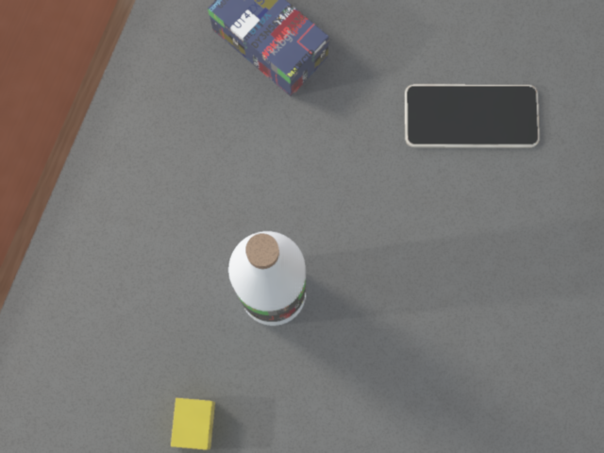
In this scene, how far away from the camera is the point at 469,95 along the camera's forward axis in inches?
50.10

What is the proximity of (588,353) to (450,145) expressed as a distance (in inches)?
11.39

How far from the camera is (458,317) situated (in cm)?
123.1

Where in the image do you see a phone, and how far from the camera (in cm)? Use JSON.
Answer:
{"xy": [472, 116], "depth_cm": 126.8}

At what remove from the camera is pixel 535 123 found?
49.82 inches

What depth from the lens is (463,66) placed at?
128.8 centimetres

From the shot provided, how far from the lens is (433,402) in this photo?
3.978 feet

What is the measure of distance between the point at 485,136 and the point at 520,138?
1.63 inches

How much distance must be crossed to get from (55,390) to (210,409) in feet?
0.618

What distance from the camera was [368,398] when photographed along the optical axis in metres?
1.214

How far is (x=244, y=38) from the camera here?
1.222 meters

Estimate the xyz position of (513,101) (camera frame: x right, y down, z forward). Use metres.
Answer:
(0.254, -0.150, 1.271)

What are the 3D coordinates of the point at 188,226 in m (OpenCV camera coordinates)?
(-0.134, 0.001, 1.253)

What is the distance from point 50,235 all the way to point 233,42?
316 mm

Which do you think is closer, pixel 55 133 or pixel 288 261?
pixel 288 261

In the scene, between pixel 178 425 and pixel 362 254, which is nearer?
pixel 178 425

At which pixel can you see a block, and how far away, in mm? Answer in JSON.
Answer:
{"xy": [192, 424], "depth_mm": 1170}

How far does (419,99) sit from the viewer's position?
50.08 inches
